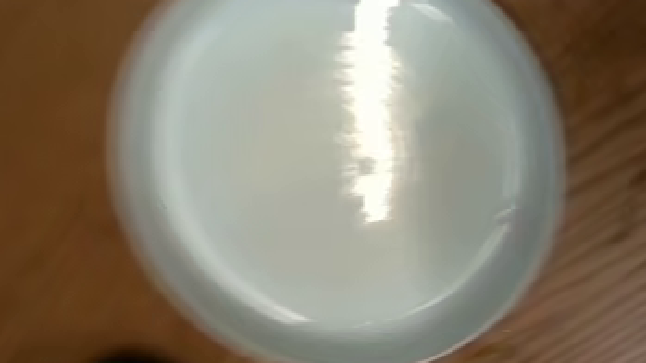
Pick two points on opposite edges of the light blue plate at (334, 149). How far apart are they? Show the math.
Actual span ~ 20.6 cm
Edges: (110, 156), (561, 156)
Apparent span = 561 - 110 = 451 px
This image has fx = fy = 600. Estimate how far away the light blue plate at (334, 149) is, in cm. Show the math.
Distance from the camera = focal length * actual span / apparent span = 600 * 20.6 / 451 = 27.4 cm
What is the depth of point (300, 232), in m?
0.278
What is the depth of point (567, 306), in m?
0.252
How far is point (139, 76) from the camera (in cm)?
28.5
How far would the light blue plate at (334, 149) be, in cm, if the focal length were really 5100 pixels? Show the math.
Distance from the camera = focal length * actual span / apparent span = 5100 * 20.6 / 451 = 232.9 cm
